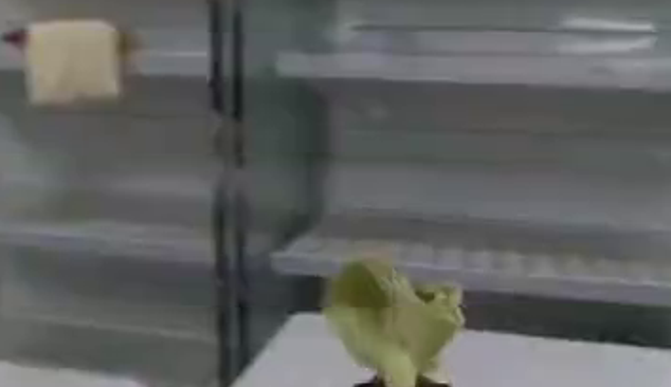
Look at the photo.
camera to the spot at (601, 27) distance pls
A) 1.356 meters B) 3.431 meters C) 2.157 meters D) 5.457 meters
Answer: A
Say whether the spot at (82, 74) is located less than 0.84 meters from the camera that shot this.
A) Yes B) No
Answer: B
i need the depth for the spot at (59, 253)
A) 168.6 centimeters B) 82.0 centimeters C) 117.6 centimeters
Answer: A
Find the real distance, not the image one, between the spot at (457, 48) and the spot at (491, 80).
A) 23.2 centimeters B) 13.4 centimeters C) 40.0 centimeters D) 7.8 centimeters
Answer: C
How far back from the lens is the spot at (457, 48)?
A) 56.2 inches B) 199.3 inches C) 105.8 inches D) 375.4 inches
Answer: A
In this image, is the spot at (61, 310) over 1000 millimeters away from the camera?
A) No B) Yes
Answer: B
